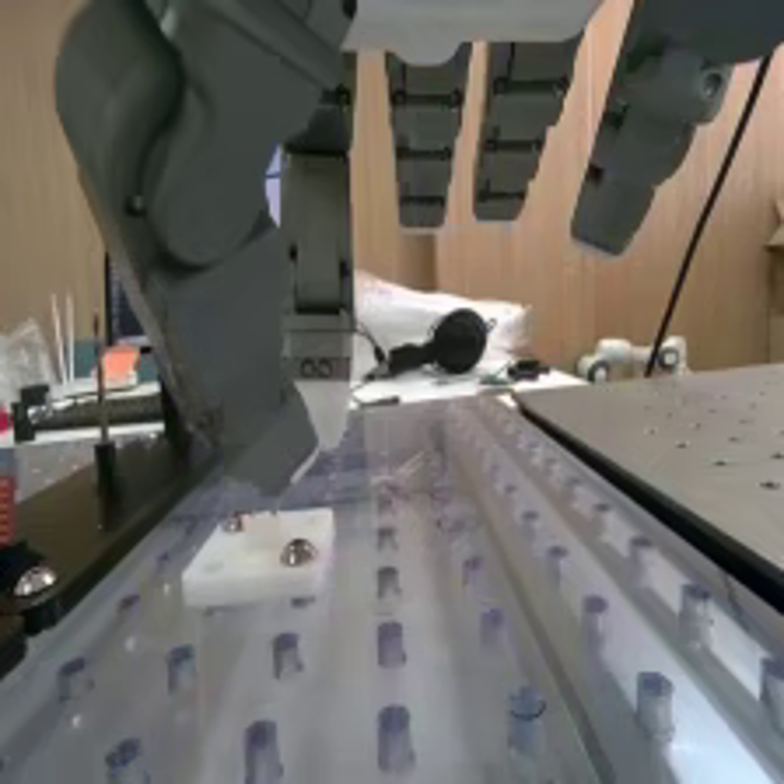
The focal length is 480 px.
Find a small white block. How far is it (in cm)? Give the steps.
Location: (229, 568)
Edge pixels: (191, 563), (331, 553)
Apparent size = √((331 - 191)² + (563 - 553)²) = 140 px
Actual size ≈ 4.0 cm
Depth = focal length × actual size / apparent size = 480 × 4.0 / 140 = 13.7 cm
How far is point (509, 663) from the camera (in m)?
0.101
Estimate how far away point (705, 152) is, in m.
2.663
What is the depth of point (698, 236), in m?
0.372
